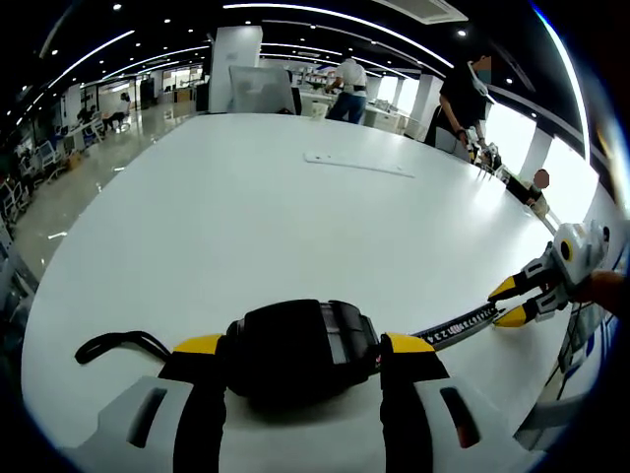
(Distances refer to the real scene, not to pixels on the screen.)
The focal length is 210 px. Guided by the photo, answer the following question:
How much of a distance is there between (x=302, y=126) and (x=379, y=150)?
31.4 centimetres

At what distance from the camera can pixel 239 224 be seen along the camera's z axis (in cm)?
25.7

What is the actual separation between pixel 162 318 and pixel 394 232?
31.4cm

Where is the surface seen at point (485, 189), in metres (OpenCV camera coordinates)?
(0.828, -0.242, 0.703)

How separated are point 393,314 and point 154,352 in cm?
22.1

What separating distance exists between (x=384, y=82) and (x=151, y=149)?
6894mm

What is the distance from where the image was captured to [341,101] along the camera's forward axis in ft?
7.125

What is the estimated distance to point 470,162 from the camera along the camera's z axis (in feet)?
3.727

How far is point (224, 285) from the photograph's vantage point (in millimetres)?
189

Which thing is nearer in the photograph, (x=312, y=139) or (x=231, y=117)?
(x=312, y=139)

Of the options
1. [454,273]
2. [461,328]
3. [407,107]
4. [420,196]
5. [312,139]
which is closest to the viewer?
[461,328]

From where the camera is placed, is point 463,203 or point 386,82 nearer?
point 463,203

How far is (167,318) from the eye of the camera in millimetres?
149

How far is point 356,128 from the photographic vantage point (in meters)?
0.888

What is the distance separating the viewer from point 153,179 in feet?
1.053

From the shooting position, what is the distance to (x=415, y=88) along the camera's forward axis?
4.153m

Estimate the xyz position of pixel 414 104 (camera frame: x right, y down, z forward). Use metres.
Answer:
(2.868, -3.748, 4.311)

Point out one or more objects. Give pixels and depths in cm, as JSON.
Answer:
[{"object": "case", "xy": [296, 345], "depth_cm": 7.2}]
